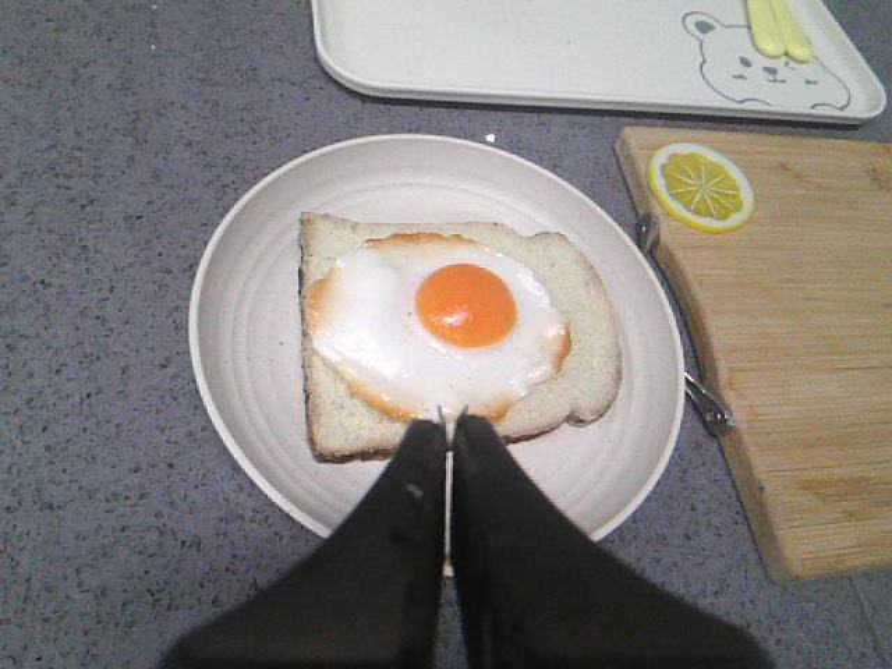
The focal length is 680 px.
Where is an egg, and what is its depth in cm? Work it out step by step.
Position in the image: (435, 326)
Opposite edges: (307, 324), (567, 328)
Size in pixels = √((567 − 307)² + (328 − 324)²) = 260 px
Actual size ≈ 10.7 cm
Depth = focal length × actual size ÷ size in pixels = 680 × 10.7 ÷ 260 = 28.0 cm
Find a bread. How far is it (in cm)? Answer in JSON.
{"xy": [344, 431], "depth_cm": 24.8}
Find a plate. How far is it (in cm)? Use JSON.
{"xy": [600, 467], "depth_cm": 27.4}
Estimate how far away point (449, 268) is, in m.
0.284
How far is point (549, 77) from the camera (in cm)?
40.7
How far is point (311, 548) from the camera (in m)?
0.241
